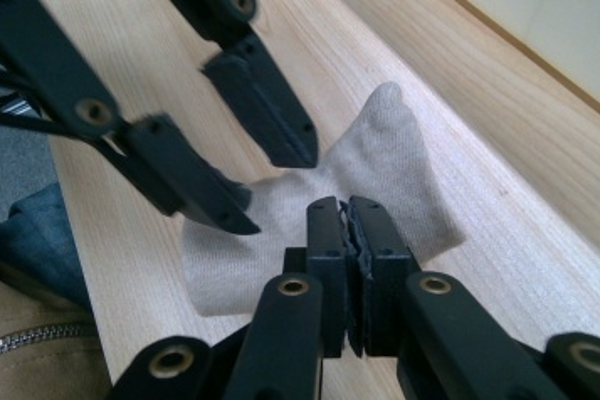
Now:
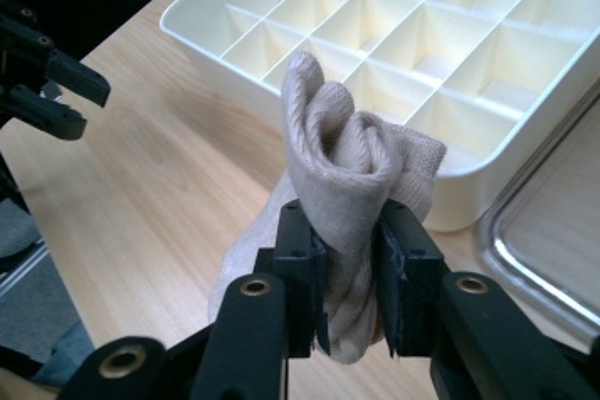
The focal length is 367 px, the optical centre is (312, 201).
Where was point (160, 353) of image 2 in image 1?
on the gripper
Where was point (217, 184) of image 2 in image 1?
[323, 38]
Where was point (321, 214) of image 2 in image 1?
moved
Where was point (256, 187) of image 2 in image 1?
[390, 59]
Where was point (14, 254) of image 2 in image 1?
out of view
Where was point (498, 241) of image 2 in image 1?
out of view
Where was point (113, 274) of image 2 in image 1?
hidden
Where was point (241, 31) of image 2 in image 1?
out of view
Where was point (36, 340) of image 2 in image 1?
out of view
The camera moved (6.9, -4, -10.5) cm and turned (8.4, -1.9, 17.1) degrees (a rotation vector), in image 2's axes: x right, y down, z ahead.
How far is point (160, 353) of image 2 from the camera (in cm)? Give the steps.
Match in image 1: it moves with the camera, so can't triangulate
Estimated depth ≈ 5.6 cm
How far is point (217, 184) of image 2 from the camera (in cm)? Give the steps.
Match in image 1: (323, 38)
Lens distortion: small
Corrected for the turn = (323, 38) rotated by (-8.4, 1.9, -17.1) degrees = (296, 100)
Disparity in y = 100 - 184 = -84 px
Pixels from centre = 100 - 201 = -101 px
Depth = (focal length * move down - pixels from centre * move ahead) / disparity = (367 * (-4) - (-101) * (-10.5)) / (-84) = (-1468 - 1060.5) / (-84) = -2528.5 / (-84) = 30.1 cm
